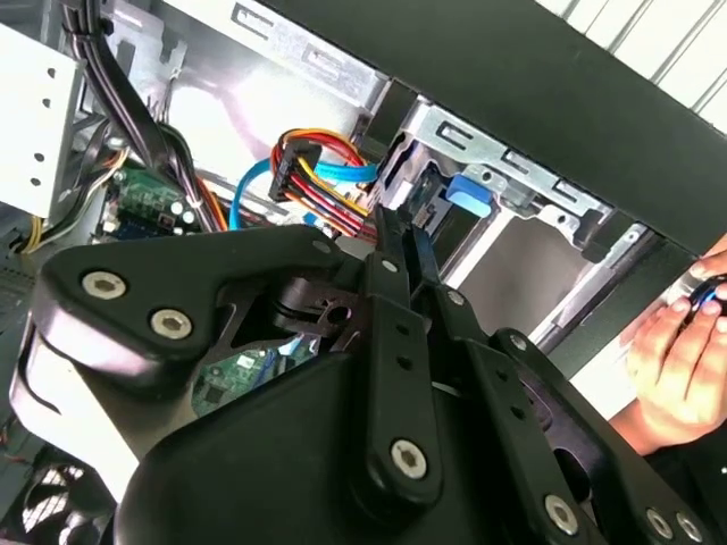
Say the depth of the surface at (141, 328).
6.6 centimetres
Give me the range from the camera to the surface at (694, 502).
51.7 centimetres
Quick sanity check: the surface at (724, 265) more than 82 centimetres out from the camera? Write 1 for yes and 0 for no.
0
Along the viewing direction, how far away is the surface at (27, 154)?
15.1 centimetres
